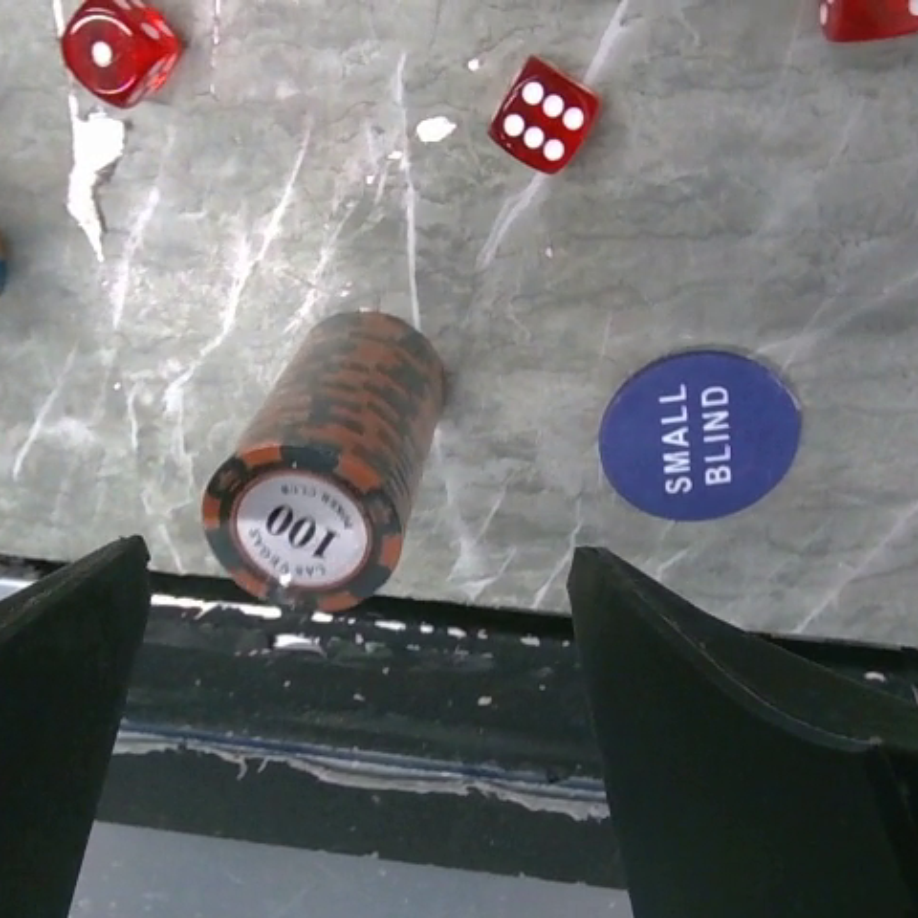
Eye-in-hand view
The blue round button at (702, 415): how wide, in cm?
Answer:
4.8 cm.
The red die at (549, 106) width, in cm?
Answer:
1.7 cm.
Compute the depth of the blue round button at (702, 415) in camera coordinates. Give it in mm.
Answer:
204 mm.
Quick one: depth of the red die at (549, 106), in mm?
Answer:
161 mm.
